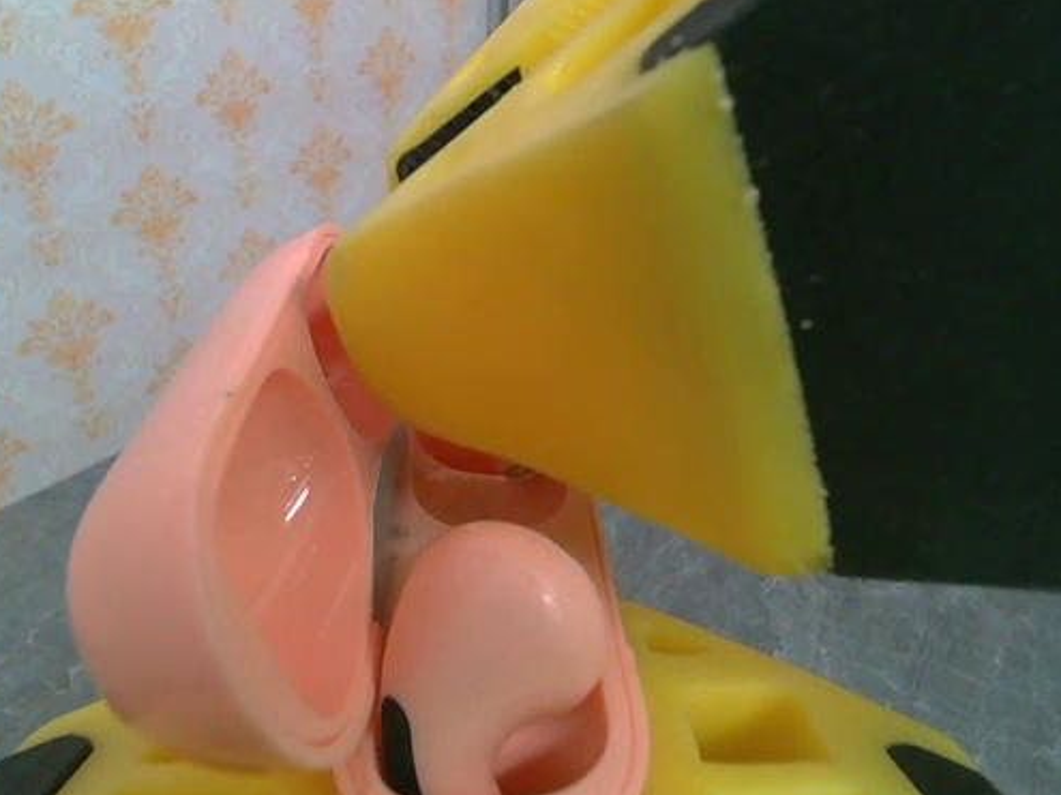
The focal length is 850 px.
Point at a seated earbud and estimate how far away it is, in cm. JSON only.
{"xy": [496, 643], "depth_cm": 5.4}
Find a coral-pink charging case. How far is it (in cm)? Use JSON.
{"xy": [219, 558], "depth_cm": 5.2}
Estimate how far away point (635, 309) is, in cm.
4.9
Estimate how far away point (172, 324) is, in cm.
58.1
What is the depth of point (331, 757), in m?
0.055
